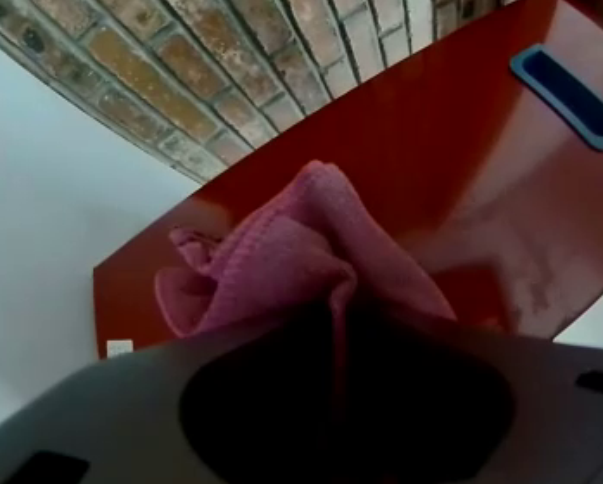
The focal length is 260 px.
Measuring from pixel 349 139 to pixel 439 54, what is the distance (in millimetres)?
90

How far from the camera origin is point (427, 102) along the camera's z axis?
125mm

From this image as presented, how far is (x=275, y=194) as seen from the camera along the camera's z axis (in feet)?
0.522

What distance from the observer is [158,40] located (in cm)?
24.0

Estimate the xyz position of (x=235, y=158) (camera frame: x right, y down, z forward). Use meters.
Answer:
(-0.130, -0.157, 0.480)

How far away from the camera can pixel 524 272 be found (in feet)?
0.344

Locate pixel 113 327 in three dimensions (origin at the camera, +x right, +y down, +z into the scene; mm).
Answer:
(-155, 77, 199)

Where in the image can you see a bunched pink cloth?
(277, 260)

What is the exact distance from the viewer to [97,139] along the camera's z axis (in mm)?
299

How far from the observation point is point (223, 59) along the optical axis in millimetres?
292

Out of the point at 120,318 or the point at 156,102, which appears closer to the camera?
the point at 120,318

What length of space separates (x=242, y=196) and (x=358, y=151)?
0.267ft

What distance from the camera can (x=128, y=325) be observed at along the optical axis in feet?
0.627

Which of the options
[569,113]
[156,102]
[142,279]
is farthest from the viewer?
[156,102]

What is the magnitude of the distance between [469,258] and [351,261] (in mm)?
60

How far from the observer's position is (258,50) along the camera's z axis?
0.297 m

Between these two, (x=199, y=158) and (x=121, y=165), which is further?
(x=199, y=158)

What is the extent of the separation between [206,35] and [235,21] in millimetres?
42
